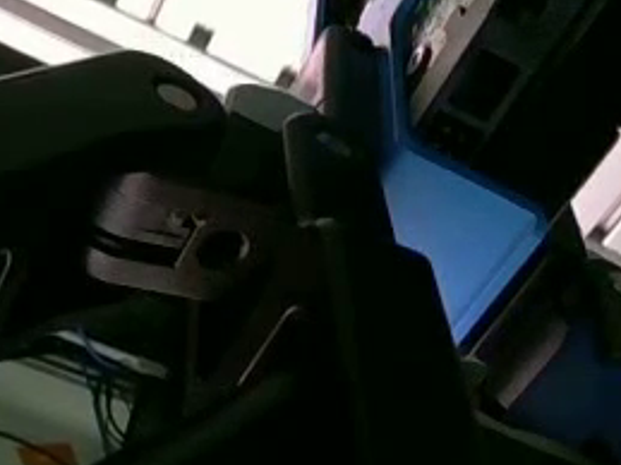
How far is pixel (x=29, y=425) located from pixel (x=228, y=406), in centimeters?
148.3 cm
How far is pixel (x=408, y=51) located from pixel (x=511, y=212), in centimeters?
3.5 cm
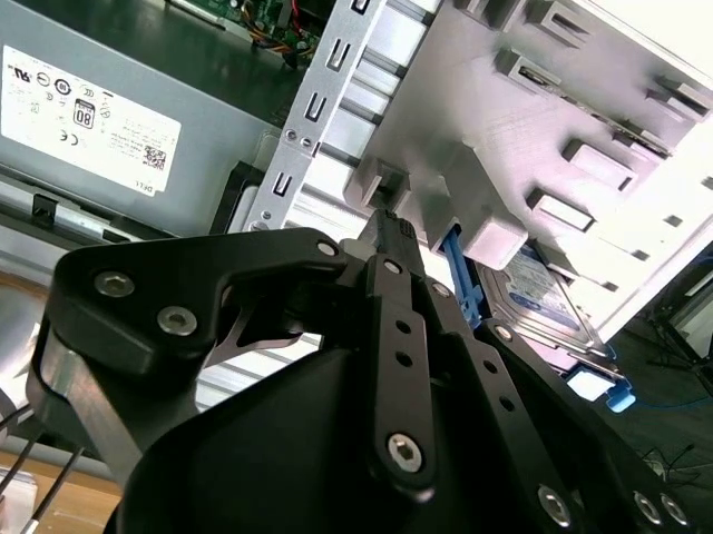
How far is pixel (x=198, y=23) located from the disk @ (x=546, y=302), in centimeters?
30.7 cm
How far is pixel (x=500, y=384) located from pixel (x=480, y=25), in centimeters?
29.6 cm
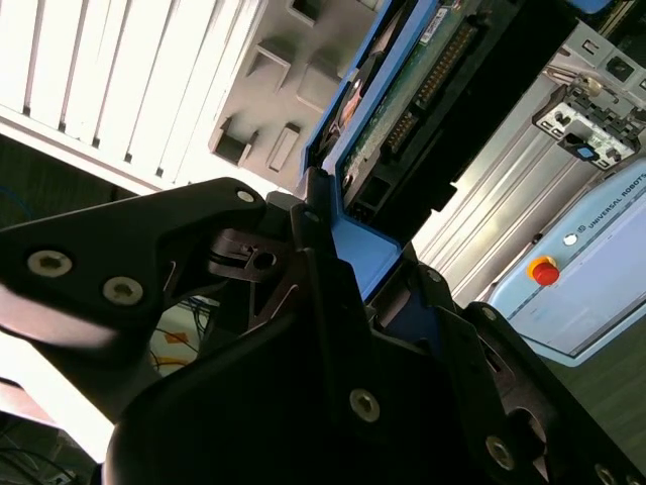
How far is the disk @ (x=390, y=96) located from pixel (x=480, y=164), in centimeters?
38.7 cm
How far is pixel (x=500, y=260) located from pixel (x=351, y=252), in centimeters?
48.7 cm
